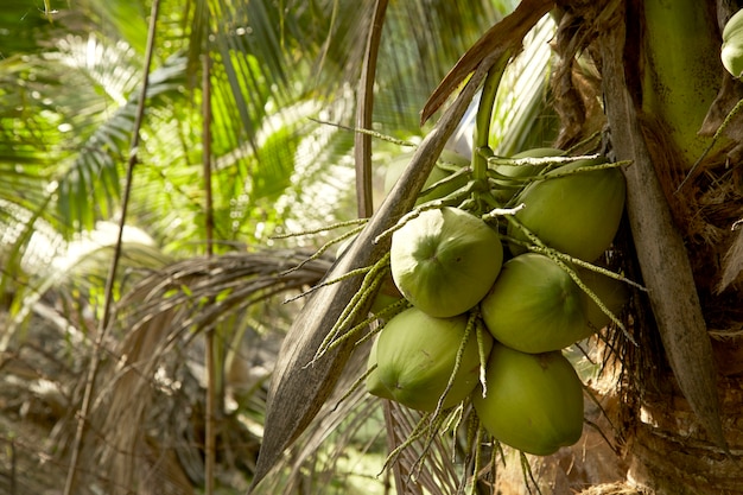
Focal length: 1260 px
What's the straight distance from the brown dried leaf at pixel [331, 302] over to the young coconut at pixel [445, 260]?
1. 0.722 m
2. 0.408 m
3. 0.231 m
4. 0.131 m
3
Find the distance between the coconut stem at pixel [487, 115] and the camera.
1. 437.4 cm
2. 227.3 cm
2
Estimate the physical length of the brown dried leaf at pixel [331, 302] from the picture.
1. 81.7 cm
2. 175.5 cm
1
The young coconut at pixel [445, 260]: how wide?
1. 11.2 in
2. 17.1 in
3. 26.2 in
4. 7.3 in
4
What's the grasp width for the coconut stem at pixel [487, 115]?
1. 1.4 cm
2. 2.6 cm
2
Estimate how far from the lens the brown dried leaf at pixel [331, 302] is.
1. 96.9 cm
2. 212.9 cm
2
